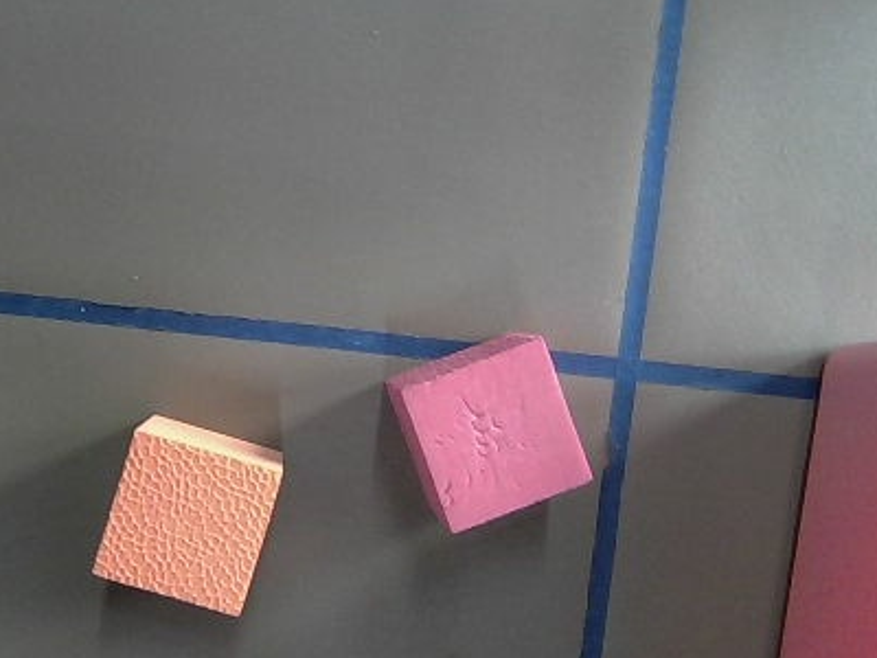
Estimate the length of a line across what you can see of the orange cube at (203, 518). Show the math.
True size: about 6.0 cm
Edge pixels: (118, 492), (265, 537)
Size in pixels = sqrt((265 - 118)^2 + (537 - 492)^2) = 154 px
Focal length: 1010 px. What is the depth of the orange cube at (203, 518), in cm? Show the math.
Distance = focal length * true size / size in pixels = 1010 * 6.0 / 154 = 39.4 cm
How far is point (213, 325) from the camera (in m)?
0.45
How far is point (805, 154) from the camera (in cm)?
45.4
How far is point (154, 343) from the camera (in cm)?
45.2
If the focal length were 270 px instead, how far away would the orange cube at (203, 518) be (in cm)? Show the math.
Distance = focal length * true size / size in pixels = 270 * 6.0 / 154 = 10.5 cm
